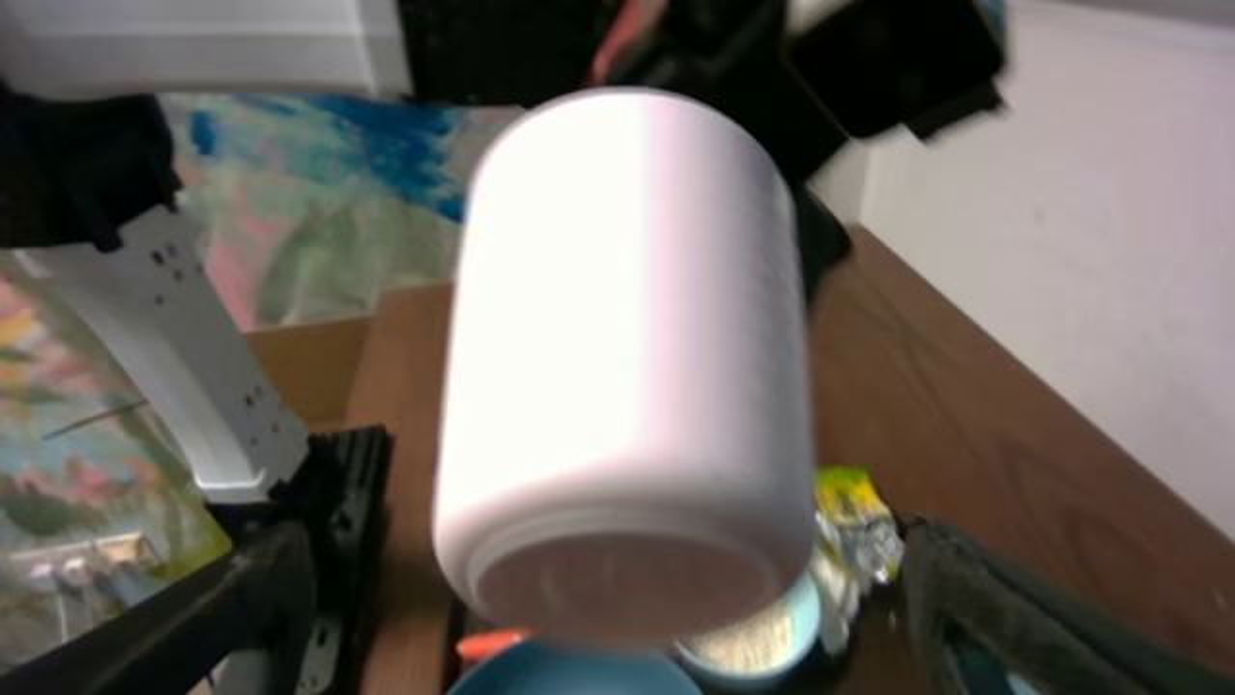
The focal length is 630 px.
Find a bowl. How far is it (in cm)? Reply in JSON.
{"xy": [599, 667], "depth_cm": 44.1}
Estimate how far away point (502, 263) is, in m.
0.11
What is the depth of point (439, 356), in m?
0.83
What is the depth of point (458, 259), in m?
1.00
